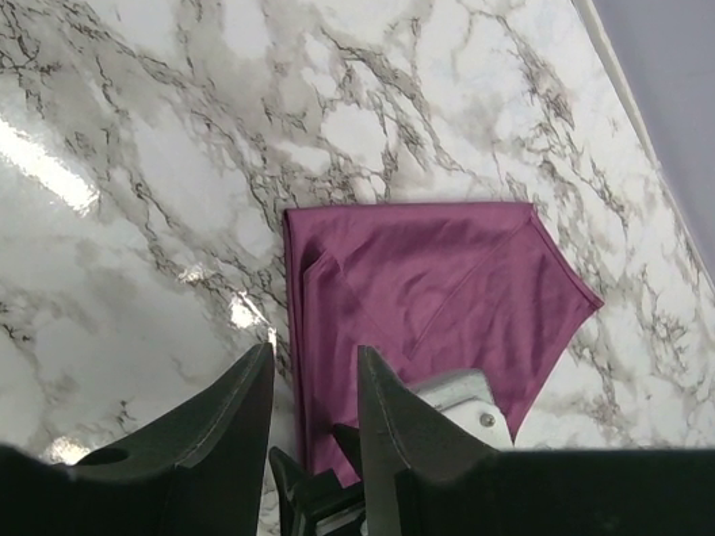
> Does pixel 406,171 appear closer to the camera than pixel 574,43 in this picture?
yes
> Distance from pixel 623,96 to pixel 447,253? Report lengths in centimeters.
approximately 28.2 cm
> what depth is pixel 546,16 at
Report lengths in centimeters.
approximately 47.3 cm
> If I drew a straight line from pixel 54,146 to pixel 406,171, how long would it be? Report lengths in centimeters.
approximately 23.7 cm
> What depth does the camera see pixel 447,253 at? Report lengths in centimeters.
approximately 42.9 cm
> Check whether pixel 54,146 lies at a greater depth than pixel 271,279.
no
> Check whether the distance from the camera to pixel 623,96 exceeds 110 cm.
no
